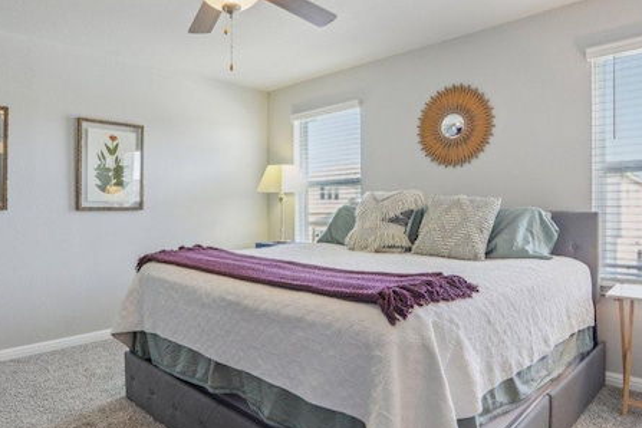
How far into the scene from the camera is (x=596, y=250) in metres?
2.65

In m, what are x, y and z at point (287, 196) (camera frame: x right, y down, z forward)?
(-0.36, -0.20, 4.75)

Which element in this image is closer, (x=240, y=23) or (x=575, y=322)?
(x=575, y=322)

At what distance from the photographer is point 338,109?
4198mm

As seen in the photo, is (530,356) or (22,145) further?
(22,145)

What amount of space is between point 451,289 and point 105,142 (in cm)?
324

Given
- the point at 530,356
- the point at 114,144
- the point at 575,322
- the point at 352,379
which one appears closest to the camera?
the point at 352,379

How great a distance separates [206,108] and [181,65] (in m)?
0.52

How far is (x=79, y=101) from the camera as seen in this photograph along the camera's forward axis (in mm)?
3505

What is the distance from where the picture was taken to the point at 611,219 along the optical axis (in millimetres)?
2791

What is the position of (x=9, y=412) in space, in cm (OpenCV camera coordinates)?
(-169, 108, 232)

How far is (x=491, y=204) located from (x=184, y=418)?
210cm

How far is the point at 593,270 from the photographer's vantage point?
2653 mm

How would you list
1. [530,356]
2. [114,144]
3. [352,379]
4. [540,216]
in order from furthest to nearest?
1. [114,144]
2. [540,216]
3. [530,356]
4. [352,379]

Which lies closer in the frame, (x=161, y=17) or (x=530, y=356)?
(x=530, y=356)

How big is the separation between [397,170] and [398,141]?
0.25 m

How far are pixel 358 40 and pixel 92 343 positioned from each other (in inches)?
128

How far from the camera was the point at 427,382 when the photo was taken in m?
1.20

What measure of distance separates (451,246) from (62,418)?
2339mm

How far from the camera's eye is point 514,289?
1.78 m

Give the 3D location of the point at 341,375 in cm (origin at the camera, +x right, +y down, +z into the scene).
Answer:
(6, 48, 129)

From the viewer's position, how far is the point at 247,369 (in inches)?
63.4

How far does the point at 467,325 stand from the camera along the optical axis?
56.1 inches
